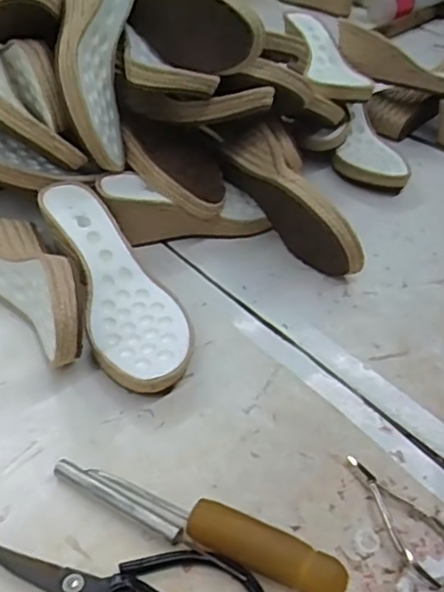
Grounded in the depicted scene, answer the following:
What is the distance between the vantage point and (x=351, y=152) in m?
0.77

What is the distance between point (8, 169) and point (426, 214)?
462mm

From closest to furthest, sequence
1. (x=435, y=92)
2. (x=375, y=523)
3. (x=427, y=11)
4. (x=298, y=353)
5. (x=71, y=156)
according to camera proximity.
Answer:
(x=375, y=523), (x=298, y=353), (x=71, y=156), (x=435, y=92), (x=427, y=11)

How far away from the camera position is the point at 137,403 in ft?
1.57

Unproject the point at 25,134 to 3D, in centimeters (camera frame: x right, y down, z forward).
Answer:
(-18.0, -14.8, 56.6)

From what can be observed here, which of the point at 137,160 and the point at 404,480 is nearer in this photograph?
the point at 404,480

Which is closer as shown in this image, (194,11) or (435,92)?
(194,11)

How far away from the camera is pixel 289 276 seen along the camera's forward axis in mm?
611

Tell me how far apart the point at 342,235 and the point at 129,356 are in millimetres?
231

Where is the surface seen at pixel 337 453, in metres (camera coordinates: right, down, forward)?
(0.088, 0.120, 0.446)

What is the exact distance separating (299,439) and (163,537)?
0.420ft

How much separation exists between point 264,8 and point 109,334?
1134mm

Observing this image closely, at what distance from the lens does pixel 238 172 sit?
65.1cm

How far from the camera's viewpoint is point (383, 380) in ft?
1.66

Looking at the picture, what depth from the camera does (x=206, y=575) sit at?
1.223 ft

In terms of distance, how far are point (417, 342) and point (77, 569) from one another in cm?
34.5

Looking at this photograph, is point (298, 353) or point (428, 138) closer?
point (298, 353)

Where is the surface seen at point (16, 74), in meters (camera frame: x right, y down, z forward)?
(-0.219, -0.235, 0.660)

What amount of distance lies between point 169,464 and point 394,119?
2.017ft

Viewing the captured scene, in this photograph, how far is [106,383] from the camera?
490 millimetres

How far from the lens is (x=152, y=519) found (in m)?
0.39

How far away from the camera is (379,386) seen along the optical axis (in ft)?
1.64

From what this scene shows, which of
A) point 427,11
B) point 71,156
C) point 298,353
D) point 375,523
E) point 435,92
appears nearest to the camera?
point 375,523
